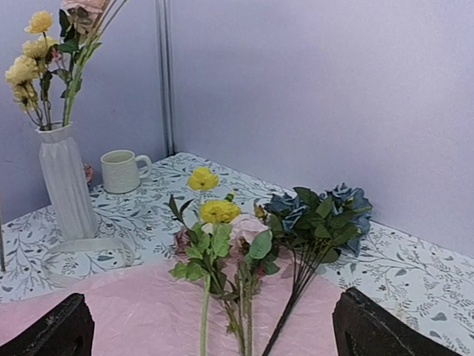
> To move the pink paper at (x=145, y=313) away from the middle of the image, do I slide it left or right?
left
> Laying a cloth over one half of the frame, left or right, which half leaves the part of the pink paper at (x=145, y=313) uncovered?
right
